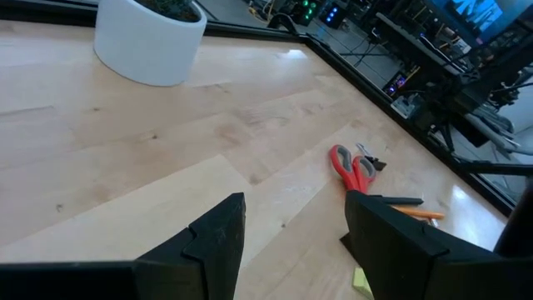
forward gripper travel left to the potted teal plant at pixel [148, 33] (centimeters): 16.3
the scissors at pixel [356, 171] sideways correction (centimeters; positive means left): -10.2
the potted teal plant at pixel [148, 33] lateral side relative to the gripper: left
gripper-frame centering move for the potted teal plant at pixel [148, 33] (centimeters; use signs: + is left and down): [11.8, -7.4]
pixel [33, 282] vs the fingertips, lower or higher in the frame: lower
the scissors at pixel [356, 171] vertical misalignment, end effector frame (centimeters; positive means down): 8.6
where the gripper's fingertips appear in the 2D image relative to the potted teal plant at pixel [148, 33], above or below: below
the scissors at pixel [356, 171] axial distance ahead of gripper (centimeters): 22.4
